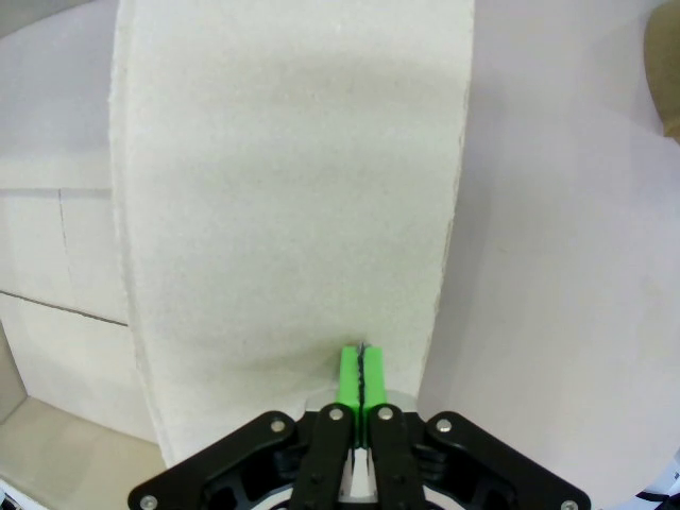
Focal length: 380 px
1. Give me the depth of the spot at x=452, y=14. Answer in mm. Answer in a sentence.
The distance from the camera to the spot at x=452, y=14 is 98mm.
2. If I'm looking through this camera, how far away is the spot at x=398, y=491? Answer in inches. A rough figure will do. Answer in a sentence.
From where the picture was taken, the spot at x=398, y=491 is about 3in away.
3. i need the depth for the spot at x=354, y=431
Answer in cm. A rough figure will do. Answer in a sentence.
Along the camera's viewing axis, the spot at x=354, y=431 is 10cm out.
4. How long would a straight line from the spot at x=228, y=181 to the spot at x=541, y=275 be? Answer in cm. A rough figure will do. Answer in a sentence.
The spot at x=228, y=181 and the spot at x=541, y=275 sit about 19cm from each other.
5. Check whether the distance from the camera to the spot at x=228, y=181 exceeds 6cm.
yes
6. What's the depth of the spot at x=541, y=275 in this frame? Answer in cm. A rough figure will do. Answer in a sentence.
The spot at x=541, y=275 has a depth from the camera of 21cm.
